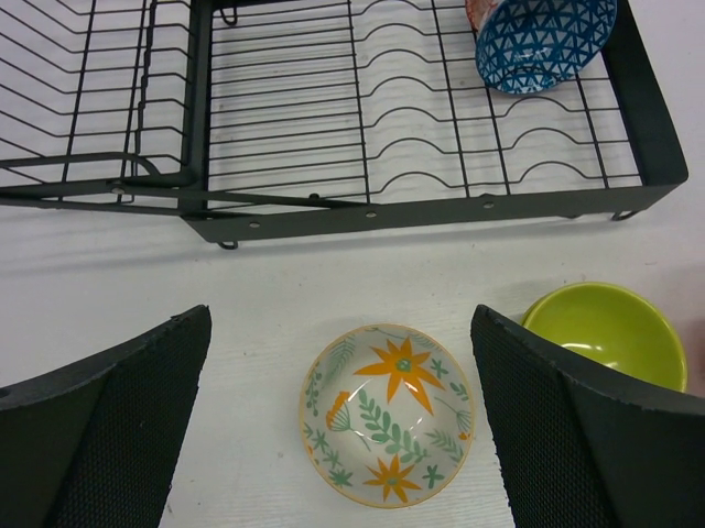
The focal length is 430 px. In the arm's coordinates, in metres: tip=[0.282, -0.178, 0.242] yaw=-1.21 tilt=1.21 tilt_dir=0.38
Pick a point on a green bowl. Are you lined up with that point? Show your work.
Green bowl: pixel (600, 321)
Going straight down, the gripper lands at: (357, 392)
Offset right in the image ≈ 0.193 m
Offset up in the image ≈ 0.050 m
Image right, in the arm's axes = (cos(yaw), sin(yaw)) = (cos(-1.21), sin(-1.21)) = (0.353, -0.936)
Image up, in the arm's axes = (-sin(yaw), cos(yaw)) = (0.936, 0.353)
Move = offset right × image right + offset up × image up = 0.193 × (0.353, -0.936) + 0.050 × (0.936, 0.353) = (0.115, -0.163) m
New position = tip + move = (0.282, -0.178) + (0.115, -0.163) = (0.397, -0.341) m
Distance to move = √(0.115² + (-0.163)²) = 0.199 m
Lined up (within 0.02 m)? 0.199 ≥ 0.02, so no
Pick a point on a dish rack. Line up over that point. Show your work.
Dish rack: pixel (250, 120)
Going straight down, the gripper lands at: (357, 392)
Offset right in the image ≈ -0.109 m
Offset up in the image ≈ 0.267 m
Image right, in the arm's axes = (cos(yaw), sin(yaw)) = (cos(-1.21), sin(-1.21)) = (0.353, -0.936)
Image up, in the arm's axes = (-sin(yaw), cos(yaw)) = (0.936, 0.353)
Move = offset right × image right + offset up × image up = -0.109 × (0.353, -0.936) + 0.267 × (0.936, 0.353) = (0.211, 0.196) m
New position = tip + move = (0.282, -0.178) + (0.211, 0.196) = (0.493, 0.018) m
Distance to move = √(0.211² + 0.196²) = 0.288 m
Lined up before the move (within 0.02 m)? 0.288 ≥ 0.02, so no
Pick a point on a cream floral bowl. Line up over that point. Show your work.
Cream floral bowl: pixel (388, 420)
Going straight down, the gripper lands at: (357, 392)
Offset right in the image ≈ 0.025 m
Offset up in the image ≈ -0.022 m
Image right, in the arm's axes = (cos(yaw), sin(yaw)) = (cos(-1.21), sin(-1.21)) = (0.353, -0.936)
Image up, in the arm's axes = (-sin(yaw), cos(yaw)) = (0.936, 0.353)
Move = offset right × image right + offset up × image up = 0.025 × (0.353, -0.936) + (-0.022) × (0.936, 0.353) = (-0.012, -0.031) m
New position = tip + move = (0.282, -0.178) + (-0.012, -0.031) = (0.270, -0.209) m
Distance to move = √((-0.012)² + (-0.031)²) = 0.033 m
Lined up before the move (within 0.02 m)? 0.033 ≥ 0.02, so no
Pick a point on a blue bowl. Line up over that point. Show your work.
Blue bowl: pixel (534, 43)
Going straight down, the gripper lands at: (357, 392)
Offset right in the image ≈ 0.179 m
Offset up in the image ≈ 0.333 m
Image right, in the arm's axes = (cos(yaw), sin(yaw)) = (cos(-1.21), sin(-1.21)) = (0.353, -0.936)
Image up, in the arm's axes = (-sin(yaw), cos(yaw)) = (0.936, 0.353)
Move = offset right × image right + offset up × image up = 0.179 × (0.353, -0.936) + 0.333 × (0.936, 0.353) = (0.375, -0.050) m
New position = tip + move = (0.282, -0.178) + (0.375, -0.050) = (0.657, -0.228) m
Distance to move = √(0.375² + (-0.050)²) = 0.378 m
Lined up before the move (within 0.02 m)? 0.378 ≥ 0.02, so no
